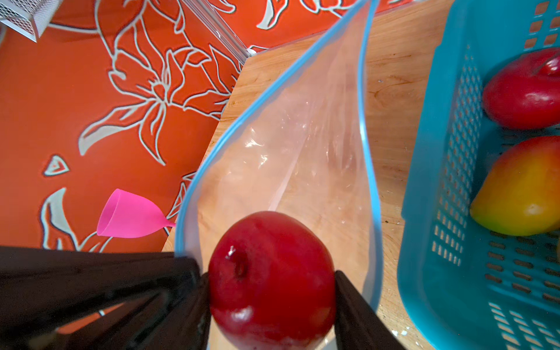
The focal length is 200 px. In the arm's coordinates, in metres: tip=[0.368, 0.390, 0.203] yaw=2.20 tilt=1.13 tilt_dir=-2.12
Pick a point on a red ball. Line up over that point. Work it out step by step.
Red ball: pixel (273, 273)
Where the gripper would land: (271, 280)
Offset right in the picture ≈ 0.013 m
Offset up in the picture ≈ 0.001 m
Picture right, in the arm's axes = (cos(yaw), sin(yaw)) = (cos(2.20), sin(2.20)) = (-0.589, 0.808)
Picture up, in the arm's axes = (-sin(yaw), cos(yaw)) = (-0.808, -0.589)
Move = offset right × picture right + offset up × picture up = 0.013 × (-0.589, 0.808) + 0.001 × (-0.808, -0.589) = (-0.008, 0.010) m
Goal = tip + move = (0.368, 0.390) + (-0.008, 0.010) = (0.360, 0.400) m
Length of the move = √((-0.008)² + 0.010²) = 0.013 m
Lined up to begin with (within 0.02 m)? 0.013 < 0.02, so yes
